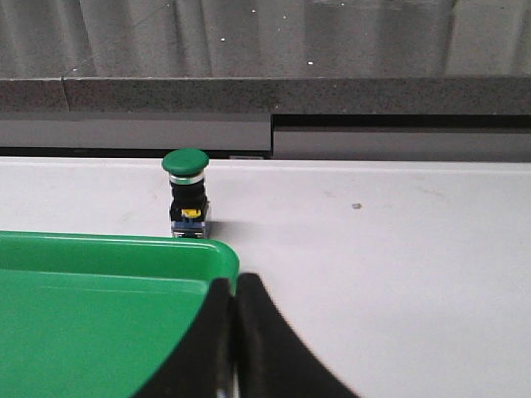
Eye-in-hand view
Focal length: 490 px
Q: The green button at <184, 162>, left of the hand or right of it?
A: left
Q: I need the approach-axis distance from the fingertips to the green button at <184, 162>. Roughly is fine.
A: 0.27 m
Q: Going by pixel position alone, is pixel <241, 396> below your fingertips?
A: yes
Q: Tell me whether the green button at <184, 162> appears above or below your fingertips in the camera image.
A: above
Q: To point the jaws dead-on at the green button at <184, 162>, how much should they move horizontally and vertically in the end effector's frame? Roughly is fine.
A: left 0.04 m, down 0.05 m
